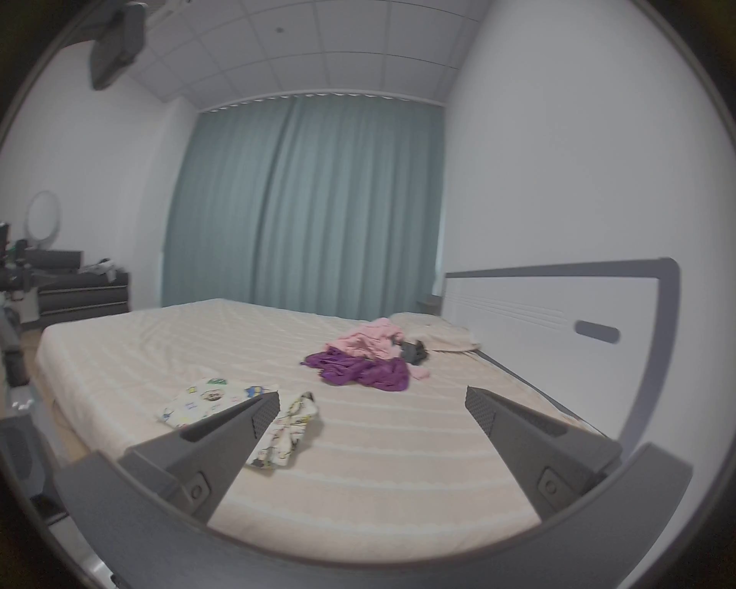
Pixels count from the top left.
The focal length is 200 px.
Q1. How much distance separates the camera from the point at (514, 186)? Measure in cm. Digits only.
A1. 75.0

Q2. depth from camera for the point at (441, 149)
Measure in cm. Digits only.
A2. 175.5

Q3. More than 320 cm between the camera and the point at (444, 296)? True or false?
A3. False

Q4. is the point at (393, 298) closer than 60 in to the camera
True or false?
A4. False

